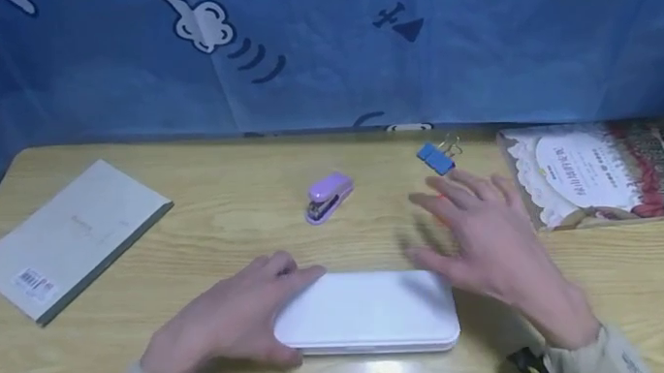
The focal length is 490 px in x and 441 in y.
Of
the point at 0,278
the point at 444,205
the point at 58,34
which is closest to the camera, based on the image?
the point at 444,205

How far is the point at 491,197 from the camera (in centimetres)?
48.3

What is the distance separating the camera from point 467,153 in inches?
26.95

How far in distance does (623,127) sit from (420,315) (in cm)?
43.4

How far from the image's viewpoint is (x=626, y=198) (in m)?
0.615

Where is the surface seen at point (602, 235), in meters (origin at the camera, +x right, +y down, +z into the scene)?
(0.323, 0.063, 0.596)

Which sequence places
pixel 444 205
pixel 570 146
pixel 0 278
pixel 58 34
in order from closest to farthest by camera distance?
pixel 444 205, pixel 58 34, pixel 0 278, pixel 570 146

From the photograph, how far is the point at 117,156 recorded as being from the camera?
0.707 m

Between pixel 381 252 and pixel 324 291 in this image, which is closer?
pixel 324 291

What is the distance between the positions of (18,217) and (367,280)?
1.546ft

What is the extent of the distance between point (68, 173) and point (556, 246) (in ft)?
2.136

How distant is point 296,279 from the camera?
52.1cm

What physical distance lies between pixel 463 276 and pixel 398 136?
31.6 centimetres

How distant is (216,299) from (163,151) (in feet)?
1.097

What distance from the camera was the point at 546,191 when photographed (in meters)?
0.626

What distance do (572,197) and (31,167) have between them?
74.0cm

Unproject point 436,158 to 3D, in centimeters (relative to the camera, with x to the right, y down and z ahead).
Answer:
(14.3, -4.4, 67.3)

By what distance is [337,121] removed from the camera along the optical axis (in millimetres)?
661

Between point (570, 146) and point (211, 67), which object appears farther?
point (570, 146)

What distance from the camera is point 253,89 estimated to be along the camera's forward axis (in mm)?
614

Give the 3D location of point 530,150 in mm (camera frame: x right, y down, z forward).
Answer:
(270, -55, 666)

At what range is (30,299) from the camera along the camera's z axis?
1.897 feet
